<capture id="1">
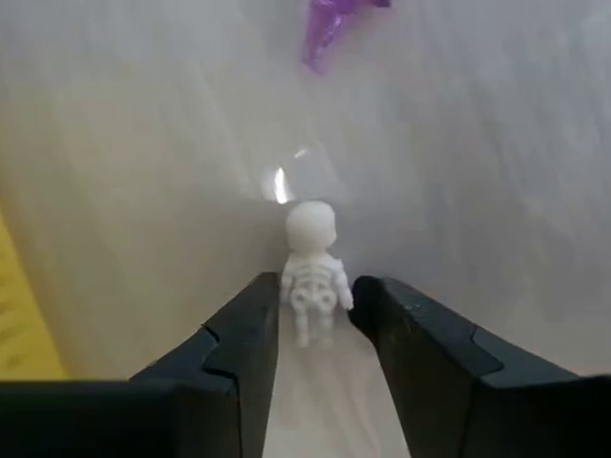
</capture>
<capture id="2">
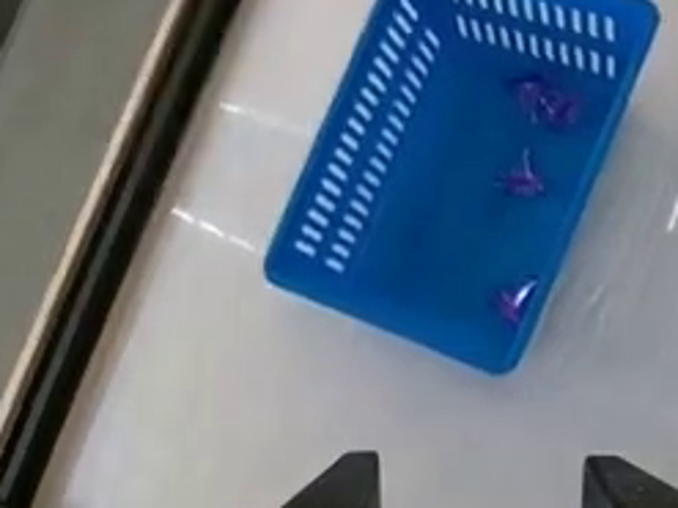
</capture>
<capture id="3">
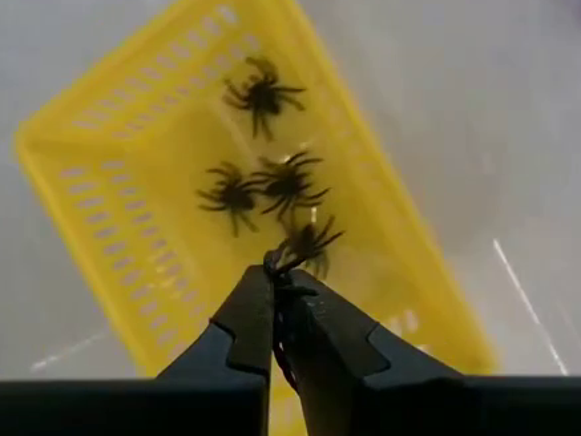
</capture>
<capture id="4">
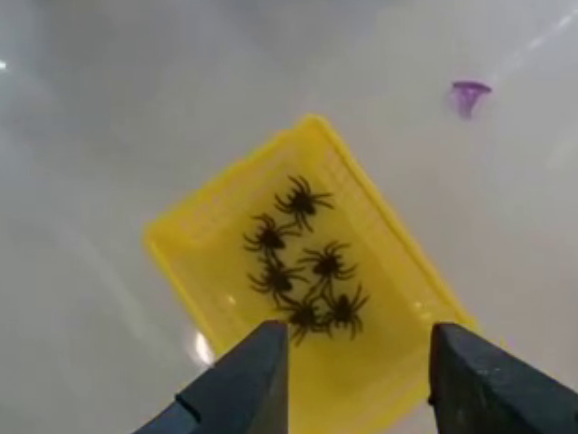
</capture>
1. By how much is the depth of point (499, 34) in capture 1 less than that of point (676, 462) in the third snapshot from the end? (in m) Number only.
0.253
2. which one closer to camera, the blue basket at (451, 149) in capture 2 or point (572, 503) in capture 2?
point (572, 503) in capture 2
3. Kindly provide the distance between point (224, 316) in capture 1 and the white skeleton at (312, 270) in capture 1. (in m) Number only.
0.027
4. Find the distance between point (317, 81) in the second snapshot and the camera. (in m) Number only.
0.449
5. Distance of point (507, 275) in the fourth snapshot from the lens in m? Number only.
0.362
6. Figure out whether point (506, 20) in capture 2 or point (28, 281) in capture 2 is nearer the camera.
point (506, 20) in capture 2
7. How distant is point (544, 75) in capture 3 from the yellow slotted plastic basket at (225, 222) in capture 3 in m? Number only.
0.141
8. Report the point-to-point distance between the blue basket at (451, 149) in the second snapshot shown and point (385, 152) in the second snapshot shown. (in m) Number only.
0.030
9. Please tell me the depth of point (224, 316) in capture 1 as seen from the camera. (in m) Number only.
0.079
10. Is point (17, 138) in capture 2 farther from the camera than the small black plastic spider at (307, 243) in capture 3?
yes
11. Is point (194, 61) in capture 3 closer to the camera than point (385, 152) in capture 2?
yes
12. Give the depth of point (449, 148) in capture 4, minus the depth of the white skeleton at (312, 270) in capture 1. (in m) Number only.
0.275
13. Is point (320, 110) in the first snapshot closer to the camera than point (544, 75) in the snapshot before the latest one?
yes
